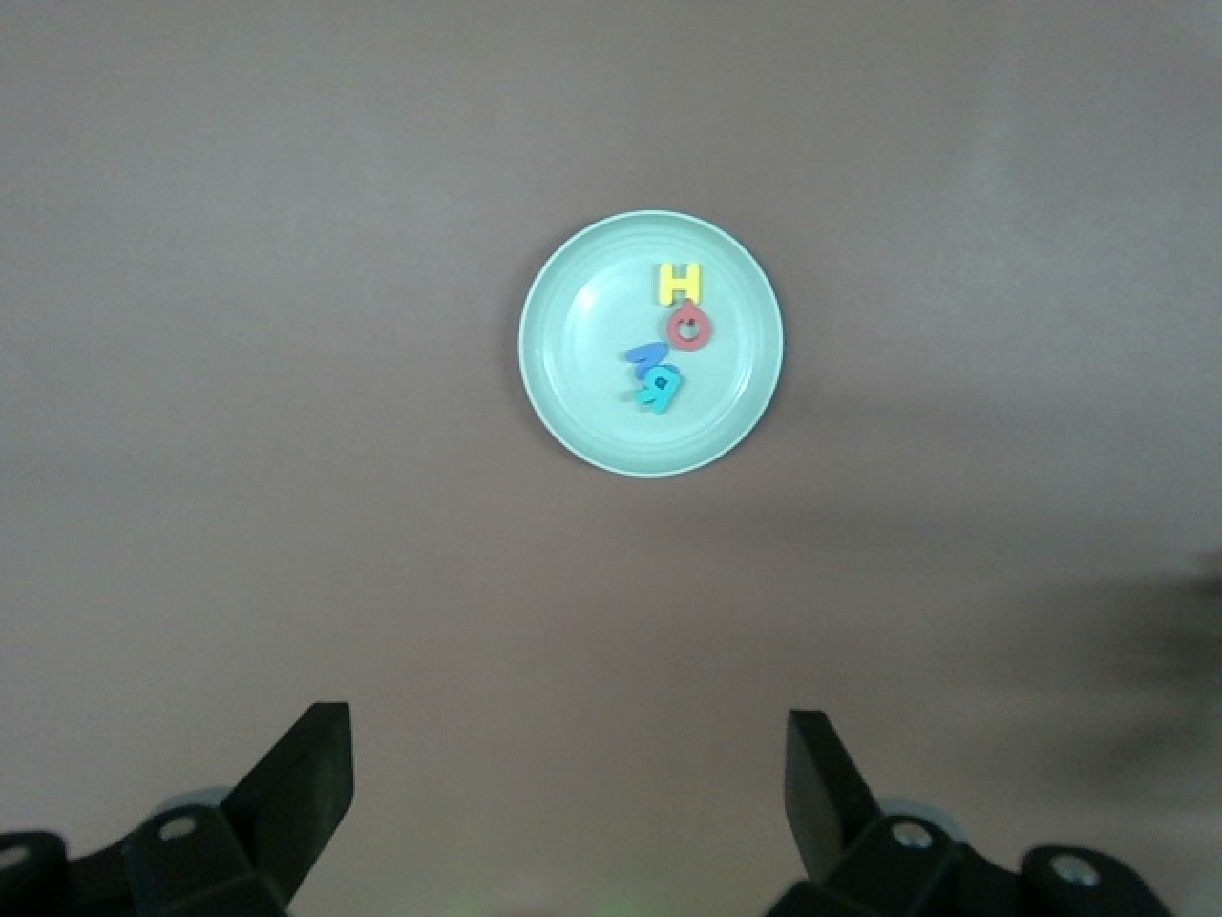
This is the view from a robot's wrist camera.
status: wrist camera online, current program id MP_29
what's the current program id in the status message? the current program id is MP_29.
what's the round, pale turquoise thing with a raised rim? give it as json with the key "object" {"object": "plate"}
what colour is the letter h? the letter h is yellow.
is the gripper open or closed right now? the gripper is open, with its two fingers wide apart.
The green plate near [573, 409] width? Report lengths in mm. Just the number. 201
